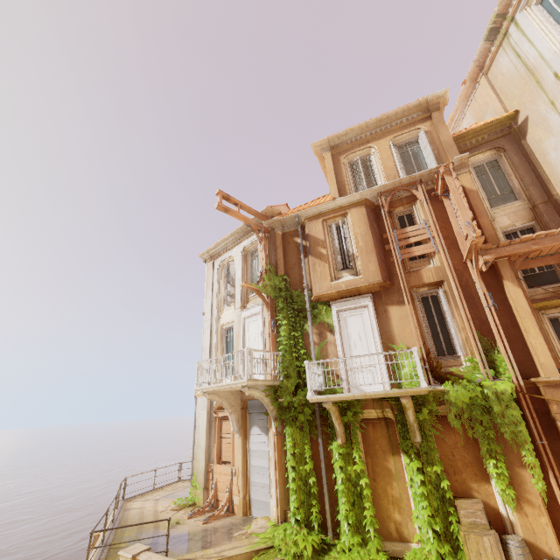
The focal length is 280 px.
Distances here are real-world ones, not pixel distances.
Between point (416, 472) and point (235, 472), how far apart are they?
714 cm

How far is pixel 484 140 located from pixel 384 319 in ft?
33.2

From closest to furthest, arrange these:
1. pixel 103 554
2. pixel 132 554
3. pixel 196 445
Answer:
1. pixel 132 554
2. pixel 103 554
3. pixel 196 445

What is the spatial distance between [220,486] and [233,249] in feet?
37.9

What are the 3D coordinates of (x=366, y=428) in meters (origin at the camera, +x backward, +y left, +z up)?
(-9.70, -2.99, -5.14)

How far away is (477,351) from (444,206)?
5.78m

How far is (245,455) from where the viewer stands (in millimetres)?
11750

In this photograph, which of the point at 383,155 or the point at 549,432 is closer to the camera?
the point at 549,432

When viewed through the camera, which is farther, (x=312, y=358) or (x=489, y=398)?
(x=312, y=358)

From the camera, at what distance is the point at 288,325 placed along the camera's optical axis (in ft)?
39.2

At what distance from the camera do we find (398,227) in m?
12.2

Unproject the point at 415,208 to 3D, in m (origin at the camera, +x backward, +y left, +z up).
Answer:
(-12.01, -5.80, 3.06)

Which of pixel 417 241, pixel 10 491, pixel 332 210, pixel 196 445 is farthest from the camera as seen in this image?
pixel 10 491

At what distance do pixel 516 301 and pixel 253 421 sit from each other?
1074cm

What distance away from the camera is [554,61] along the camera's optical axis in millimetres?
10469

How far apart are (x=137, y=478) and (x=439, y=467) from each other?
254 feet

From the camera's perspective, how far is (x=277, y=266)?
1334 centimetres

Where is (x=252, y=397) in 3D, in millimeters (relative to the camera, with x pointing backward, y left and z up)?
(-12188, 1200, -5123)

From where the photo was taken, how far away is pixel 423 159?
1288 cm

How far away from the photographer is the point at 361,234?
38.9ft

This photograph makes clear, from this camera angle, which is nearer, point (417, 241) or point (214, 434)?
point (417, 241)

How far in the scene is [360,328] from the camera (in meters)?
10.9

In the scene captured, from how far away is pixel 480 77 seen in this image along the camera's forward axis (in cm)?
1429
